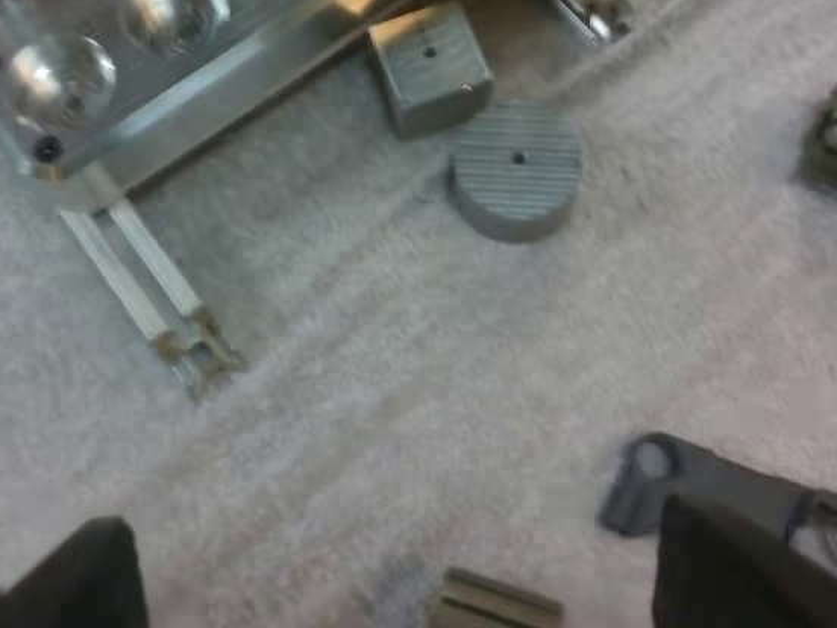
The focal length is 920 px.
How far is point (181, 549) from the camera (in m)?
0.349
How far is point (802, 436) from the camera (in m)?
0.347
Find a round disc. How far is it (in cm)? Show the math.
Location: (519, 173)
Opposite edges: (516, 102), (516, 241)
Apparent span = 241 - 102 = 139 px
Actual span: about 5.5 cm
Depth = focal length * actual span / apparent span = 920 * 5.5 / 139 = 36.4 cm
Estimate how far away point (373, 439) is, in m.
0.356
